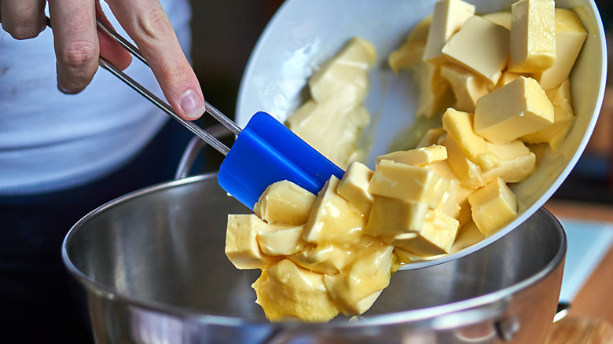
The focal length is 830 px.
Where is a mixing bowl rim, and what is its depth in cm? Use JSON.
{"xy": [250, 321], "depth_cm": 36.5}
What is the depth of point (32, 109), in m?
0.567
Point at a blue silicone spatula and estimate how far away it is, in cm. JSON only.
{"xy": [250, 145], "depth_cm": 46.8}
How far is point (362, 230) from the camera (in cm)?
44.1
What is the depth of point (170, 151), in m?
0.680
